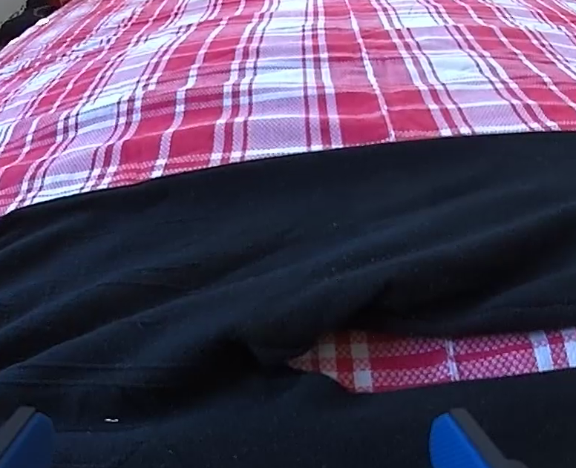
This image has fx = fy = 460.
The surface at [59, 154] — depth in millimetres?
Answer:
360
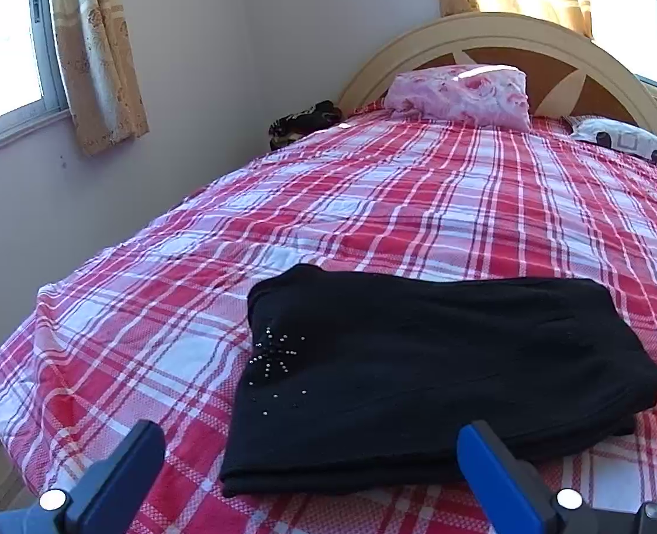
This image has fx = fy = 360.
The surface at [505, 230] — depth in millimetres?
Answer:
413
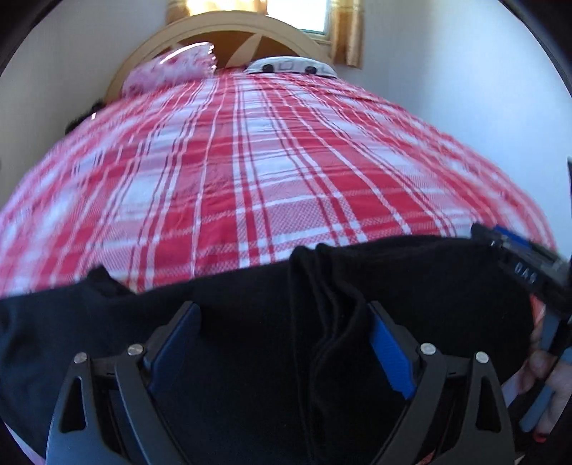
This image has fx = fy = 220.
The surface at [278, 363] — depth in millimetres?
Answer:
95
